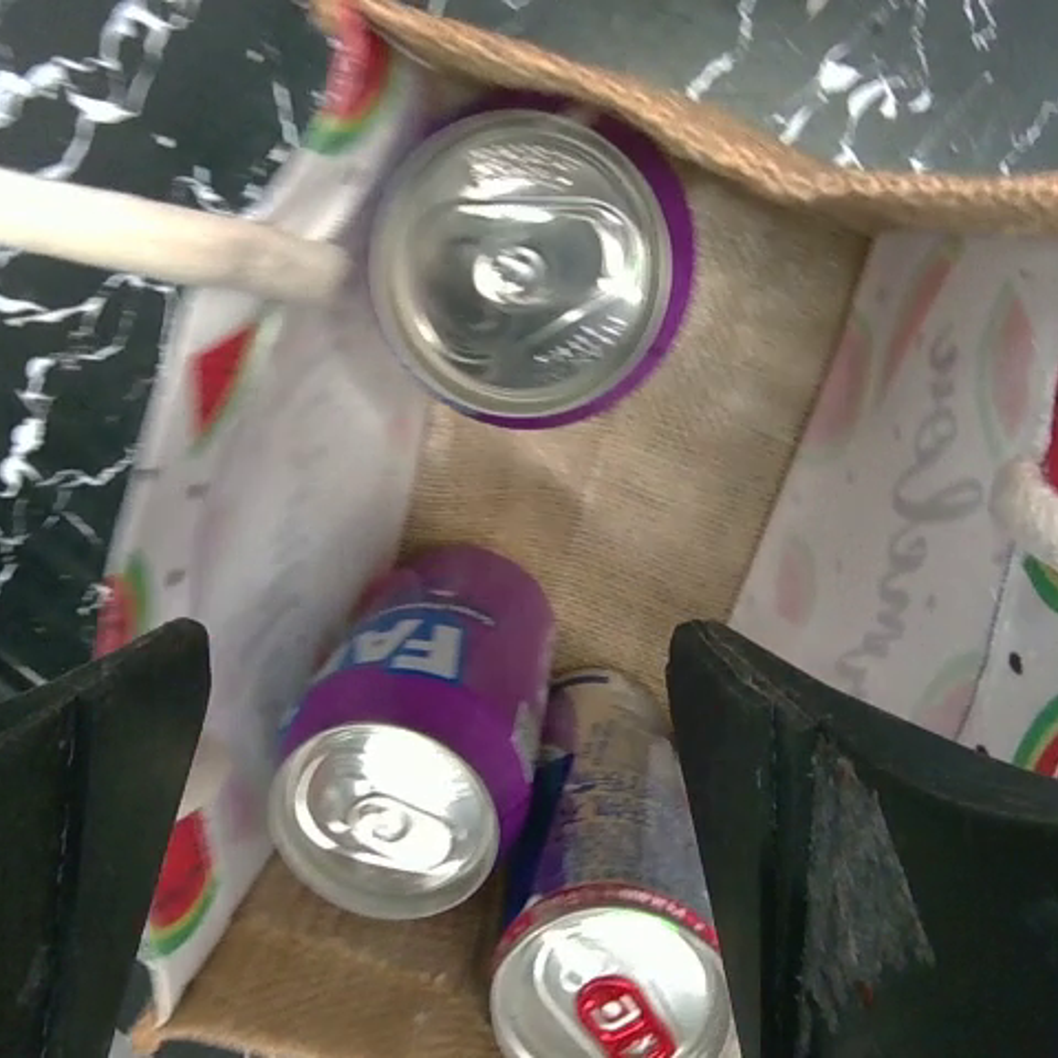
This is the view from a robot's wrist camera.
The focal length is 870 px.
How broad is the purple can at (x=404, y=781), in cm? around 6 cm
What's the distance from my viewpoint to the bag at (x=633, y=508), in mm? around 284 mm
